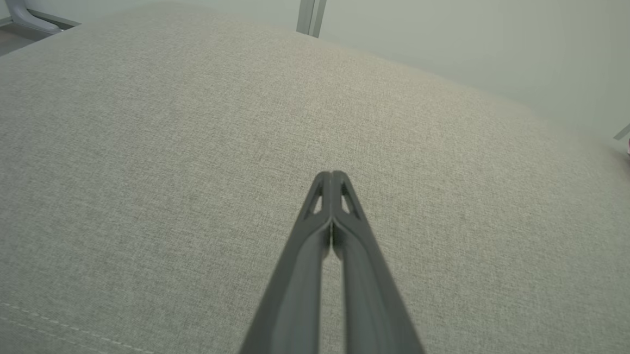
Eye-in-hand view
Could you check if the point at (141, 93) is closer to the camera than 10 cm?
No

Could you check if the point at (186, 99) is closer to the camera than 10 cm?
No

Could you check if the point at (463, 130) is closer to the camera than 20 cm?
No

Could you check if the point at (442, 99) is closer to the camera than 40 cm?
Yes

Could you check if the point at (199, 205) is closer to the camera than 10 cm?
No

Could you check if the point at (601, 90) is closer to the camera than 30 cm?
No

